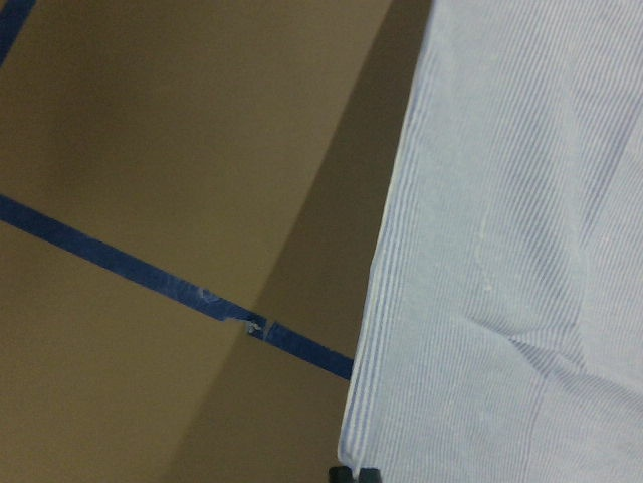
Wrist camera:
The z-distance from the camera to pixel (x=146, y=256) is 8.2 in.
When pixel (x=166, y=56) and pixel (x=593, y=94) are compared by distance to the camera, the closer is pixel (x=166, y=56).
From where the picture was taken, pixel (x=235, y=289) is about 8.5 in away.
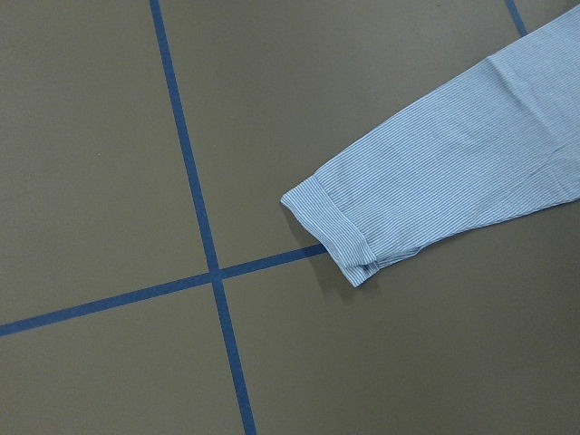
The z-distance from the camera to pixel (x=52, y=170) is 16.3 in.
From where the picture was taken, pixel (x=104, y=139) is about 16.7 in away.
